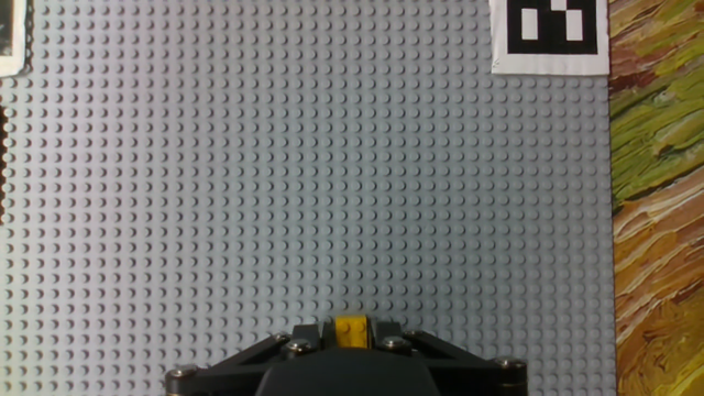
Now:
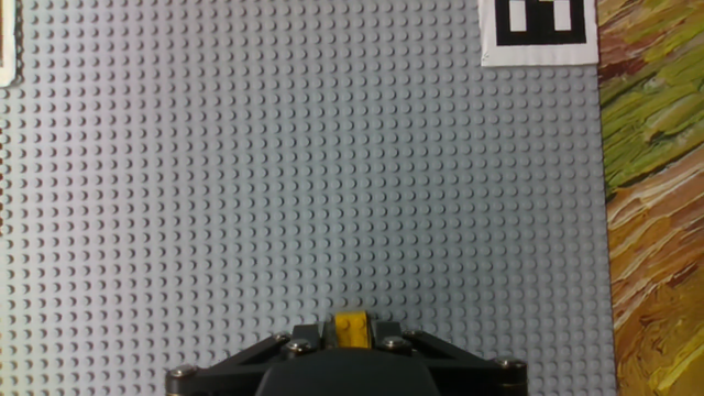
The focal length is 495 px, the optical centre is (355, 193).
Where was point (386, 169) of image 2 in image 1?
[392, 173]
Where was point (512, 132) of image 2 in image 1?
[520, 140]
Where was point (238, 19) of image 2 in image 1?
[249, 17]
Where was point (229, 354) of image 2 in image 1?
[226, 353]
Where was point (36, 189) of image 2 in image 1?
[40, 179]
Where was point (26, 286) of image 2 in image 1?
[25, 276]
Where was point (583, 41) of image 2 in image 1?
[594, 52]
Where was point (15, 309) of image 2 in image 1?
[13, 299]
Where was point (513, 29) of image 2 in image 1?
[524, 37]
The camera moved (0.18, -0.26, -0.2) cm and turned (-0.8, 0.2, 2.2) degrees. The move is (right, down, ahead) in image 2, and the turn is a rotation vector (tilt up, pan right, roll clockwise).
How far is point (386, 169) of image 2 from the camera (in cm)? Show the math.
Same point in image 1: (392, 173)
Lens distortion: small
Without the rotation = (392, 173) rotated by (0.8, -0.2, -2.2) degrees = (389, 165)
Shift in y = 165 − 169 = -4 px, too small to triangulate
Estimated depth ≈ 27.2 cm
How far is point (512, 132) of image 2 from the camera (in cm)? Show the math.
Same point in image 1: (520, 140)
Lens distortion: small
Without the rotation = (520, 140) rotated by (0.8, -0.2, -2.2) degrees = (516, 127)
Shift in y = 127 − 132 = -5 px, too small to triangulate
Estimated depth ≈ 27.3 cm
